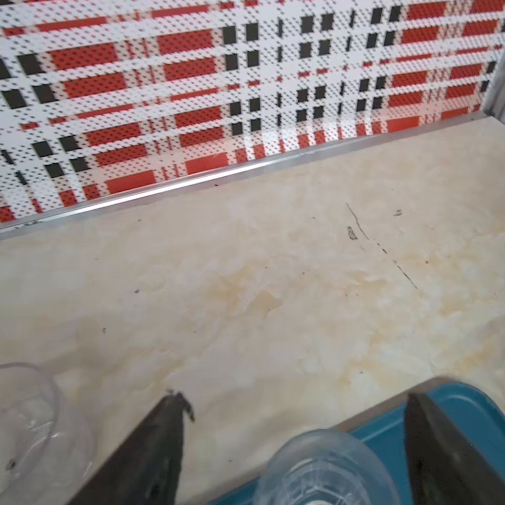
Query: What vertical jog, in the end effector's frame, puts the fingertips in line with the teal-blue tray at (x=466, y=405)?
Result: 8.0 inches down
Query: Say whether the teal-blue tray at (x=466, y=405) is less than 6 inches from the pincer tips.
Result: no
